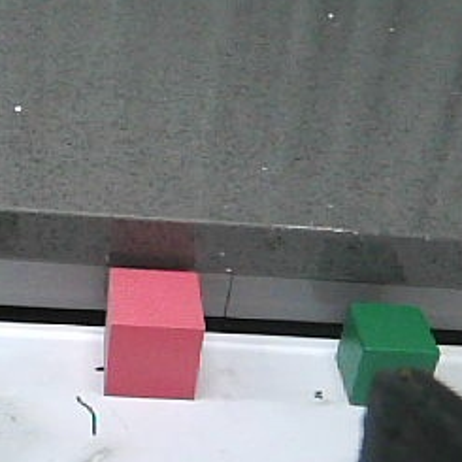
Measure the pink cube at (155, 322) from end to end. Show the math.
Actual size ≈ 8.2 cm
Edge pixels: (152, 397), (158, 271)
Apparent size = sqrt((158 - 152)^2 + (397 - 271)^2) = 126 px
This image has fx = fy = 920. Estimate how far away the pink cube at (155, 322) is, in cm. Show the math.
Distance from the camera = focal length * actual size / apparent size = 920 * 8.2 / 126 = 59.9 cm
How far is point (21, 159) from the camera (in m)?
0.664
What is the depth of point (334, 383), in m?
0.626
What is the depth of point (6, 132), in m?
0.696
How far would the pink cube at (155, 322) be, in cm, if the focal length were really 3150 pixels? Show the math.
Distance from the camera = focal length * actual size / apparent size = 3150 * 8.2 / 126 = 205.0 cm
